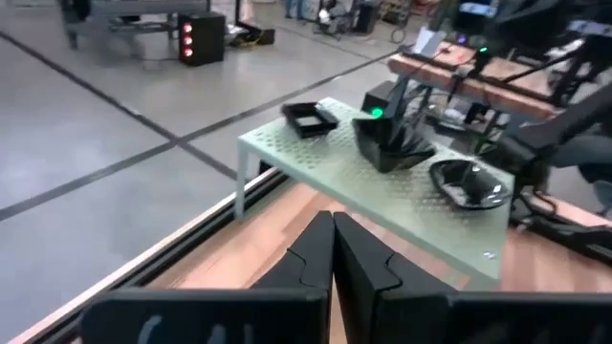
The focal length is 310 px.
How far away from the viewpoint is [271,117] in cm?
280.4

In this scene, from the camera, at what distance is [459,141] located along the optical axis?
2.697 meters

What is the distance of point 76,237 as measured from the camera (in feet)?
4.633

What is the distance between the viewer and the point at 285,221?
1.670ft

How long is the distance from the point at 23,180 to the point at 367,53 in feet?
15.498

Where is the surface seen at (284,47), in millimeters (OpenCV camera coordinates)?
(-360, -1953, 4738)

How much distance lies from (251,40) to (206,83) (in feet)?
5.913

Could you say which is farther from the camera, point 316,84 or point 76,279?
point 316,84

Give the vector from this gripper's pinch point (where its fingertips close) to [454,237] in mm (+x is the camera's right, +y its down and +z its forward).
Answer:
(141, 46, 209)

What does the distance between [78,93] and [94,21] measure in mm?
966

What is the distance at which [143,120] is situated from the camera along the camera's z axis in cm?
235.5

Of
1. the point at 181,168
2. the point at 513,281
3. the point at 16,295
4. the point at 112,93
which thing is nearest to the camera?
the point at 513,281

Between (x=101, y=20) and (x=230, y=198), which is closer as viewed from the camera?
(x=230, y=198)

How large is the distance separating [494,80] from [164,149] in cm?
203.8

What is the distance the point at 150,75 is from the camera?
3064 mm

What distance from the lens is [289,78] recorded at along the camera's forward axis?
3.710 m

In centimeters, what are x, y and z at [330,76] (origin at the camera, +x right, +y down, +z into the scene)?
(29.1, -127.0, 402.4)

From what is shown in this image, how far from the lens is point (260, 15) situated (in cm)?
548.8

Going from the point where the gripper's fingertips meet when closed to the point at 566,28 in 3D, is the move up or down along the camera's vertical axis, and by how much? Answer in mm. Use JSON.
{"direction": "up", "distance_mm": 175}

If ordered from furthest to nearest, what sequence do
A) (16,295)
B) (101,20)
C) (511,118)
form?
(101,20)
(511,118)
(16,295)

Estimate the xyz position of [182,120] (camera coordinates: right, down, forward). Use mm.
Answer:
(-1005, -429, 2466)

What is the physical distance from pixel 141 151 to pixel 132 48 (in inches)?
87.10

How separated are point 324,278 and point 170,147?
7.533ft

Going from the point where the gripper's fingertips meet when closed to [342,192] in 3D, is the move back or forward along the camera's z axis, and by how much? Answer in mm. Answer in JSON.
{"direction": "forward", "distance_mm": 237}

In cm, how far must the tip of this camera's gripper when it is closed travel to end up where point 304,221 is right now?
41.2

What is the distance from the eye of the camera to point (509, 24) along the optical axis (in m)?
0.323
